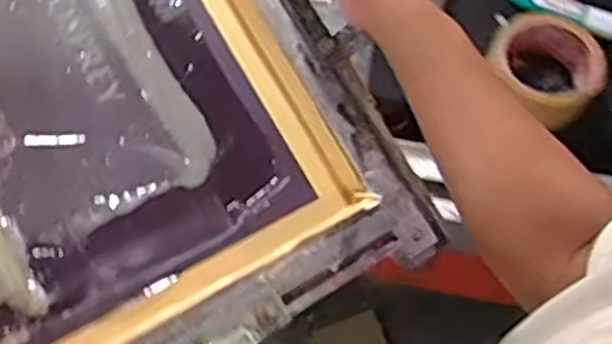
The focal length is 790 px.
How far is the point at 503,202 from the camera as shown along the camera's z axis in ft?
1.648

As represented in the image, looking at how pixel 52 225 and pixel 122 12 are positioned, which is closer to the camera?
pixel 52 225

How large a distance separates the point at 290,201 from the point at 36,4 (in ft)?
0.765

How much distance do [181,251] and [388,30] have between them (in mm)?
203

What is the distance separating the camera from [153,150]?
545mm

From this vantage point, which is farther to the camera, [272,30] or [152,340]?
[272,30]

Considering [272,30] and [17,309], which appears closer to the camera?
[17,309]

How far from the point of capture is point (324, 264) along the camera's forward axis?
0.537 meters

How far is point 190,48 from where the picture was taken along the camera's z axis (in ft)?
1.873

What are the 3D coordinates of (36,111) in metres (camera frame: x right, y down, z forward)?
(-0.186, -0.041, 0.531)

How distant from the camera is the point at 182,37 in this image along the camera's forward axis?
0.572 meters

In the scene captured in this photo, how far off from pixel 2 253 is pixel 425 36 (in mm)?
295

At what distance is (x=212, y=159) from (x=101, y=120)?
0.082 m

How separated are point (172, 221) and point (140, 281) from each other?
0.147 feet

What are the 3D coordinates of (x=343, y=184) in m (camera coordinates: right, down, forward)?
(0.026, 0.009, 0.577)

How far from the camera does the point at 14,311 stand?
49.0 centimetres

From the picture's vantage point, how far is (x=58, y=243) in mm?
511

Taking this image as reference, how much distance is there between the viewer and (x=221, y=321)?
1.655 feet

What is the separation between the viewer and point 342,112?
1.879 feet

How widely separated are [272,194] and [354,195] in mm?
59

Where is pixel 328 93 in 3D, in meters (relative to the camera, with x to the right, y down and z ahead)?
(0.016, -0.057, 0.574)
